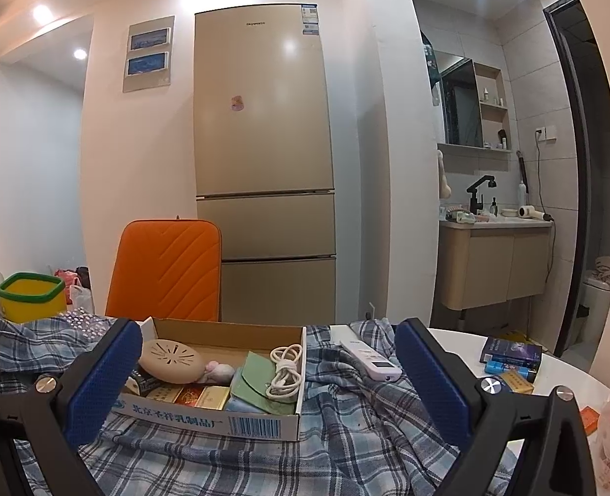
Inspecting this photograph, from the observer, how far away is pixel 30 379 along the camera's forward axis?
23.8cm

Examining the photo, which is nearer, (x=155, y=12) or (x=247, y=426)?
(x=247, y=426)

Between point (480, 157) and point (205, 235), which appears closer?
point (205, 235)

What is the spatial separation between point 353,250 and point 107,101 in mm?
1773

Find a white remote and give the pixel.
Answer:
(368, 356)

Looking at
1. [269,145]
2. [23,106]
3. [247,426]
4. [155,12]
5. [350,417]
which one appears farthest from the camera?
[23,106]

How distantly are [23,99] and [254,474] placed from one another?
3.538m

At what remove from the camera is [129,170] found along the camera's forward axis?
60.34 inches

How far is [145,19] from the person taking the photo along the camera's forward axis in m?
1.348

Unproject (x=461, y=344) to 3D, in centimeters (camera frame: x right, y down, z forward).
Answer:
(25.7, 15.8, 43.2)

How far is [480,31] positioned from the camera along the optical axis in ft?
5.034

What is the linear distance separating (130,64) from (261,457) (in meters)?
2.047

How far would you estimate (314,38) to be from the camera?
3.361 feet

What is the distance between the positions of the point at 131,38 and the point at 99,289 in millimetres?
1678

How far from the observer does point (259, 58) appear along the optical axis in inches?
40.13

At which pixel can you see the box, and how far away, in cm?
(219, 425), 25.4 cm

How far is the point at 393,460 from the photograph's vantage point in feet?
0.726

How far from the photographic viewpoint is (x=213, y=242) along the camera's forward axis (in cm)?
68.4

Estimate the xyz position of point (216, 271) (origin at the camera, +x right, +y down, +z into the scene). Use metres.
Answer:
(-0.199, 0.055, 0.670)
